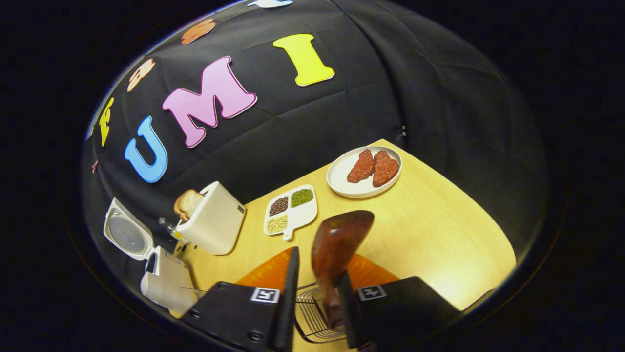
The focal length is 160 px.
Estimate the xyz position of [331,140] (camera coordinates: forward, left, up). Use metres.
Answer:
(0.648, -0.075, 0.190)

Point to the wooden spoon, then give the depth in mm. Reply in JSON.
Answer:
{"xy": [337, 249], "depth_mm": 79}

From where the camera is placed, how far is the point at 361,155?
18.12 inches

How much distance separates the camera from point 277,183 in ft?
2.209

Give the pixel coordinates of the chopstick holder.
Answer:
[312,313]

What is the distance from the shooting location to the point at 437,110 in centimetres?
46.1

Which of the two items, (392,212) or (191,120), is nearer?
(392,212)

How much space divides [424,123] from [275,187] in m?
0.792

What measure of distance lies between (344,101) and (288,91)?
237mm

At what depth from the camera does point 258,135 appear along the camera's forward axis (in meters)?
0.556

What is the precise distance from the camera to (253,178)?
633 mm

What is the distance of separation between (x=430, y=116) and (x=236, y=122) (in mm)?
836

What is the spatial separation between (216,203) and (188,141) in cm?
34.9

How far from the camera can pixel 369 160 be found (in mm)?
422

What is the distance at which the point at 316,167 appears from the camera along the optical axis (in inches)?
27.06

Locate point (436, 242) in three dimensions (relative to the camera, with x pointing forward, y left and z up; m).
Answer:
(0.179, -0.201, -0.116)

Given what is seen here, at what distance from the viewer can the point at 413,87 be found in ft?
1.598

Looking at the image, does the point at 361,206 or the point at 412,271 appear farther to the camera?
the point at 361,206

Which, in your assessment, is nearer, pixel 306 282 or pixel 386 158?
pixel 306 282
